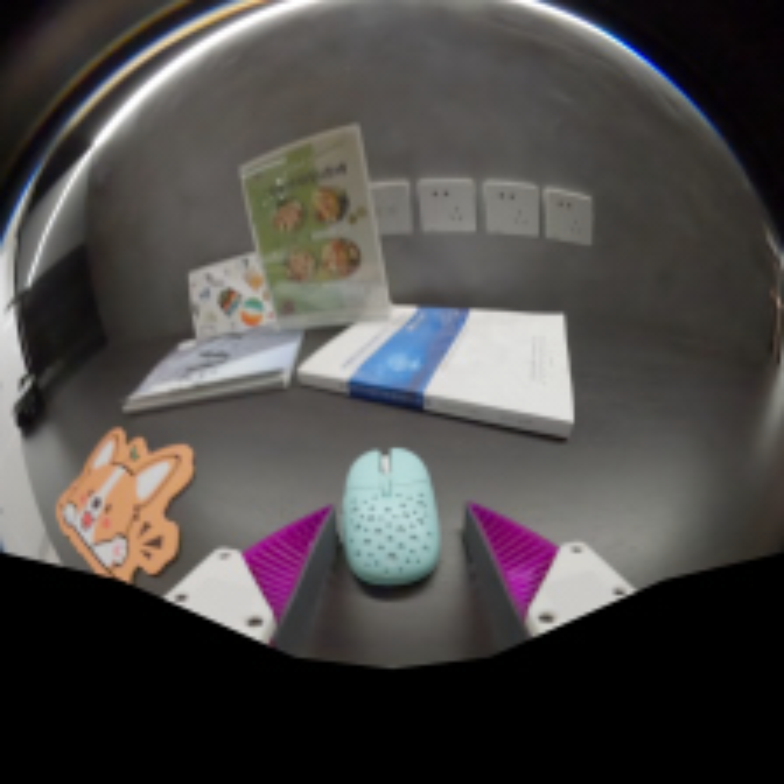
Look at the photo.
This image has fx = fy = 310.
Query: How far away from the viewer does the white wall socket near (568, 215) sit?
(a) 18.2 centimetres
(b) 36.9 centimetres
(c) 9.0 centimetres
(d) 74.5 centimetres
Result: b
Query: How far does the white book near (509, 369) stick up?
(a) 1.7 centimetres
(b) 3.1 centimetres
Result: b
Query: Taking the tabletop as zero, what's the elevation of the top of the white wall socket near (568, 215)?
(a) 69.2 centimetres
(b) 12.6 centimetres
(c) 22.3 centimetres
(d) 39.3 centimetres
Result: c
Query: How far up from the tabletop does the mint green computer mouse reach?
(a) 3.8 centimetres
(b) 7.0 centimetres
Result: a
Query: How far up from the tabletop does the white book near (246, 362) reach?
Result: 2.3 centimetres
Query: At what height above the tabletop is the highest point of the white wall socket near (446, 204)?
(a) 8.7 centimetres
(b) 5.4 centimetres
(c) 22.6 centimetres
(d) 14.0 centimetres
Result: c
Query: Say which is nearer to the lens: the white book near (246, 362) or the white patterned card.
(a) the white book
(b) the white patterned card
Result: a
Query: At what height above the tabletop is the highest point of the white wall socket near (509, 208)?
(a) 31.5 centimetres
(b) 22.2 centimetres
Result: b
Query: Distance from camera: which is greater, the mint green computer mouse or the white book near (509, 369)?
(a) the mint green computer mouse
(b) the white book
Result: b
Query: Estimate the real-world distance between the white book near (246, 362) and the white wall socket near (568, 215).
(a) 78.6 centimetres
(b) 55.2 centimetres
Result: b
